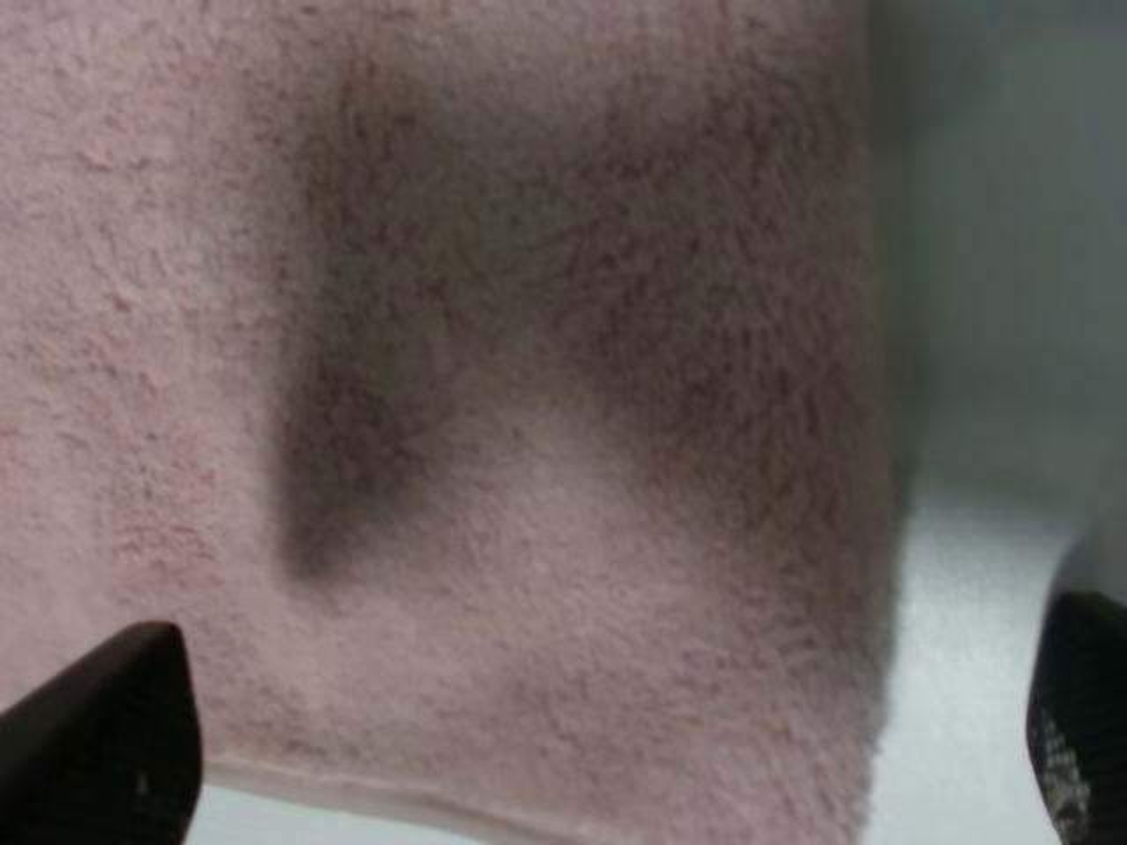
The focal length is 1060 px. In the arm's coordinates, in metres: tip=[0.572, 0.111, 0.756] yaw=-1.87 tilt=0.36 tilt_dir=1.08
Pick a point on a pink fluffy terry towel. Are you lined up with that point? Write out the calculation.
Pink fluffy terry towel: at (441, 330)
Going straight down, the gripper lands at: (620, 657)
Offset right in the image: about -0.023 m
Offset up in the image: about 0.039 m
Image right, in the arm's axes = (cos(yaw), sin(yaw)) = (cos(-1.87), sin(-1.87)) = (-0.295, -0.956)
Image up, in the arm's axes = (-sin(yaw), cos(yaw)) = (0.956, -0.295)
Move = offset right * image right + offset up * image up = -0.023 * (-0.295, -0.956) + 0.039 * (0.956, -0.295) = (0.044, 0.010) m
Goal = tip + move = (0.572, 0.111) + (0.044, 0.010) = (0.616, 0.121) m
Length of the move = sqrt(0.044^2 + 0.010^2) = 0.045 m
Lined up (within 0.02 m)? 0.045 >= 0.02, so no
